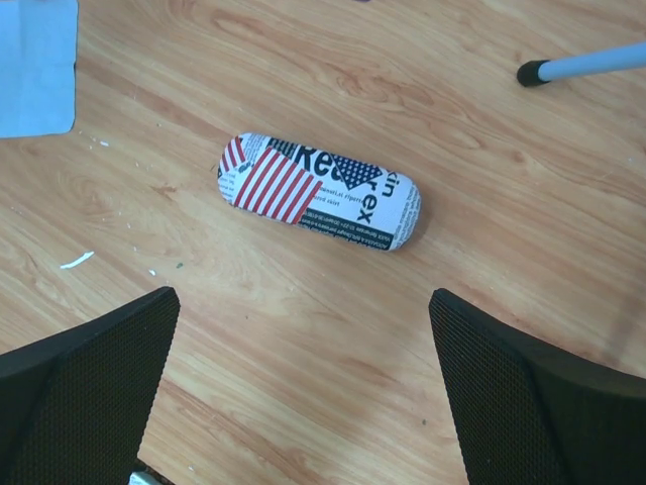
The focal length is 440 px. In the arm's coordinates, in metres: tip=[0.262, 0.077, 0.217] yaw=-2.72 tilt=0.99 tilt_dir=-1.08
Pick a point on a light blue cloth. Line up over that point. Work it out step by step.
Light blue cloth: at (9, 39)
Going straight down, the gripper lands at: (339, 294)
Error right in the picture ≈ -0.313 m
Error up in the picture ≈ 0.240 m
Picture right, in the arm's axes = (cos(yaw), sin(yaw)) = (cos(-2.72), sin(-2.72)) = (-0.912, -0.409)
Picture up, in the arm's axes = (-sin(yaw), cos(yaw)) = (0.409, -0.912)
Move = error right × picture right + error up × picture up = -0.313 × (-0.912, -0.409) + 0.240 × (0.409, -0.912) = (0.384, -0.091) m
New position = tip + move = (0.262, 0.077) + (0.384, -0.091) = (0.646, -0.014) m
Distance to move = √(0.384² + (-0.091)²) = 0.395 m
Lined up to begin with (within 0.02 m)? 0.395 ≥ 0.02, so no
